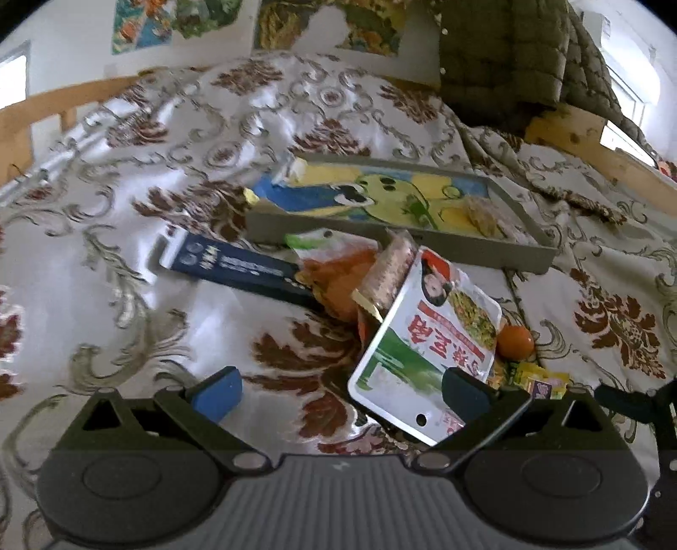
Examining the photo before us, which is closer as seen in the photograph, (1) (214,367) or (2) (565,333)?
(1) (214,367)

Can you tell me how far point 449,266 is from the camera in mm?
255

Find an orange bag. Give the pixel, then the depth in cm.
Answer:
(338, 275), 24.2 cm

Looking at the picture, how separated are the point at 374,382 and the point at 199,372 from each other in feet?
0.313

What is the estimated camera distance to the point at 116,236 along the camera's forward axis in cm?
21.1

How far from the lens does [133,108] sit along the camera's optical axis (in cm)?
49.2

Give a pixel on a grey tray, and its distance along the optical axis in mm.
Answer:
(465, 248), 303 mm

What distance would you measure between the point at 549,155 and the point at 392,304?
59.2cm

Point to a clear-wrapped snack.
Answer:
[482,213]

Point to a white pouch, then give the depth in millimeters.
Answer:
[427, 351], 188 millimeters

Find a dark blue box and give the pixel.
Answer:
[232,264]

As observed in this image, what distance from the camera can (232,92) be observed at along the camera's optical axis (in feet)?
1.708

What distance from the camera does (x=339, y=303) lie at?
22.4cm

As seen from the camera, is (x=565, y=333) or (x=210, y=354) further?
(x=565, y=333)

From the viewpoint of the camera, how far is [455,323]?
21.5 centimetres

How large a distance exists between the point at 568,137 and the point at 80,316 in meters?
0.883

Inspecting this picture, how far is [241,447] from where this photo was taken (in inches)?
2.48

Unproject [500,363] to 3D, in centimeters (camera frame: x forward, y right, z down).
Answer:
(23.1, 13.0, 5.8)

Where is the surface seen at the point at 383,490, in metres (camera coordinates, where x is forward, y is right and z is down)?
(0.050, 0.008, 0.037)

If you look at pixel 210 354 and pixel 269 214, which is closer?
pixel 210 354

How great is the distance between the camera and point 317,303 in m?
0.247

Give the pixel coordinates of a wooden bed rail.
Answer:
[593, 143]

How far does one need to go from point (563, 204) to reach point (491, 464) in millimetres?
549
